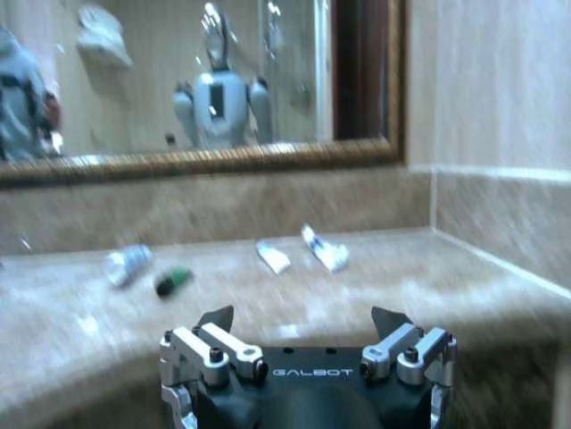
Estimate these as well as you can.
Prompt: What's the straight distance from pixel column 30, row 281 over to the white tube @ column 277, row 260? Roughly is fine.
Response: roughly 49 centimetres

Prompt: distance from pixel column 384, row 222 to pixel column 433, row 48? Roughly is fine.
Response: roughly 35 centimetres

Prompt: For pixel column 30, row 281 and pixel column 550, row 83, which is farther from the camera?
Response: pixel column 30, row 281

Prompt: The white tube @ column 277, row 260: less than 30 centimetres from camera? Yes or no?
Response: no

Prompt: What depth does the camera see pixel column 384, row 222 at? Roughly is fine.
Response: roughly 75 centimetres

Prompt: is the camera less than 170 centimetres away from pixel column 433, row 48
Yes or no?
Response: yes

